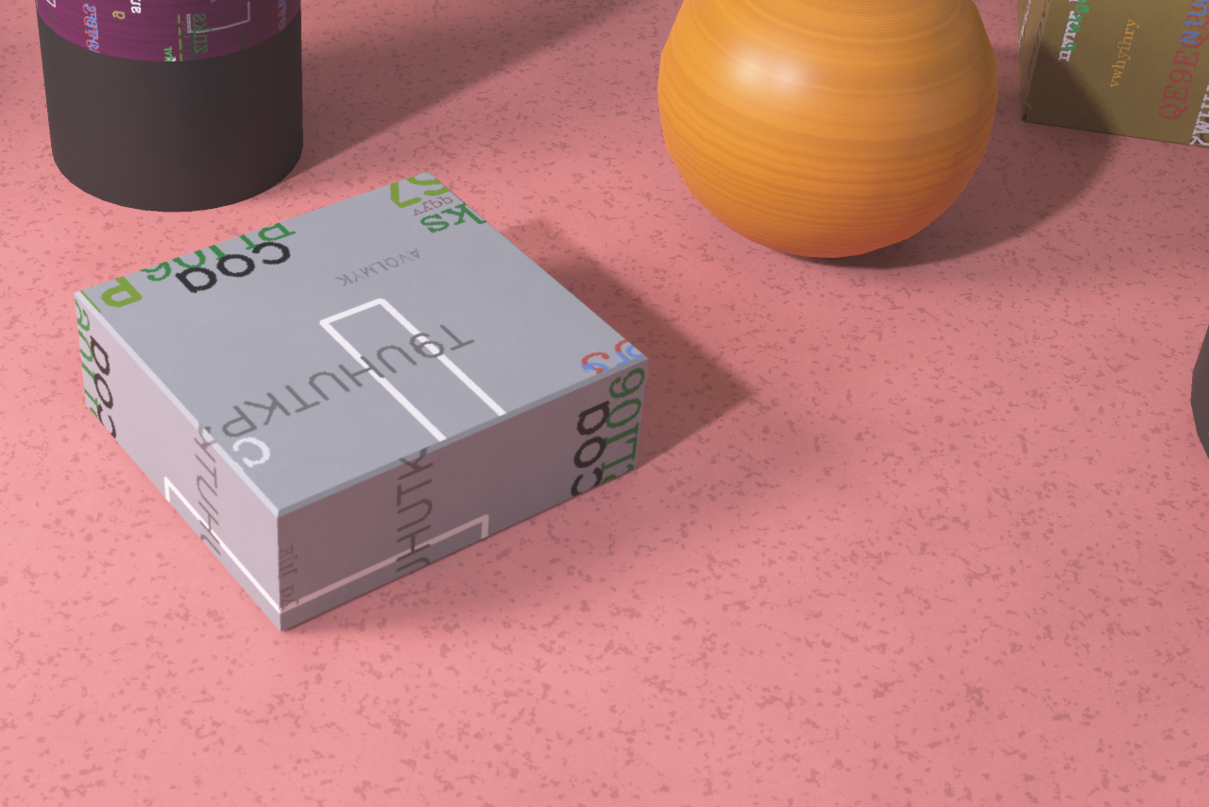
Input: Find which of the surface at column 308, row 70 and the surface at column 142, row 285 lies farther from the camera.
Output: The surface at column 308, row 70 is more distant.
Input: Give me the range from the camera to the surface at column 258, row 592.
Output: 37.5 centimeters.
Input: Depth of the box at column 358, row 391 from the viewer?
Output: Close to 38.2 centimeters.
